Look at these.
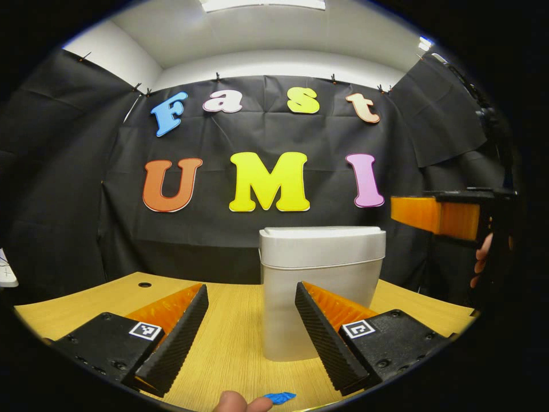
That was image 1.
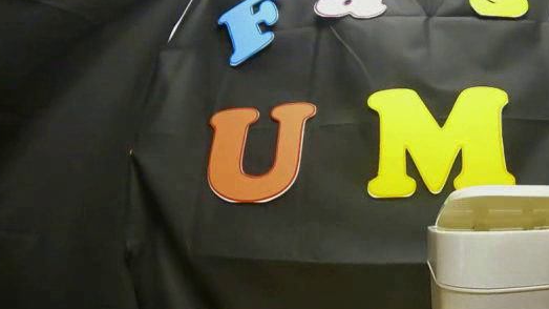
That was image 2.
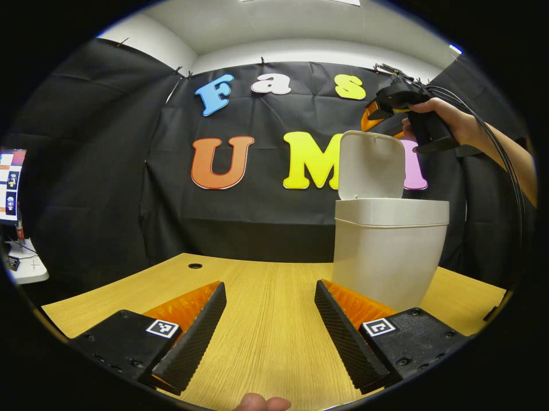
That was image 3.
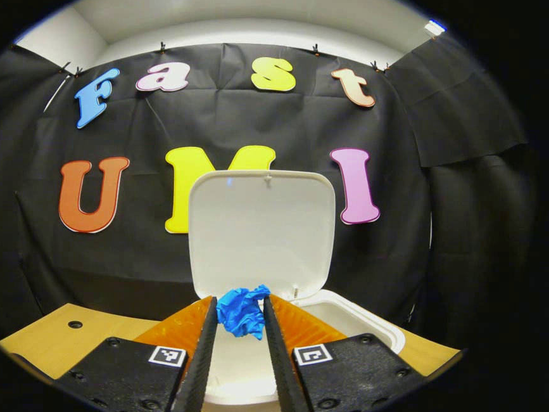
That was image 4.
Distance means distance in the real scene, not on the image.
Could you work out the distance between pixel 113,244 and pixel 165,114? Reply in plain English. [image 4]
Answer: ~50.2 centimeters
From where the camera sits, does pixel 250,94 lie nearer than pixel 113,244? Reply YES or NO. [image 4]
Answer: NO
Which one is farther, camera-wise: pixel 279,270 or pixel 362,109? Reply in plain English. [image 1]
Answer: Pixel 362,109.
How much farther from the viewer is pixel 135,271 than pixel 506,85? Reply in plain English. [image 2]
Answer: It's 16.9 centimeters deeper.
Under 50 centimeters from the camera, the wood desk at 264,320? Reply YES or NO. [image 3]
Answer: YES
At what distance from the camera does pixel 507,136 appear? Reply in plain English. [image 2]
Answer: It's roughly 62.4 centimeters from the lens.
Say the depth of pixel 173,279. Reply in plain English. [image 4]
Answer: That's 47.6 centimeters.
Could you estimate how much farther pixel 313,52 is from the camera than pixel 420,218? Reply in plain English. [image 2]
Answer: About 25.2 centimeters further away.
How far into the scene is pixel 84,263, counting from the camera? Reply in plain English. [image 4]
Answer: Looks like 38.8 centimeters.
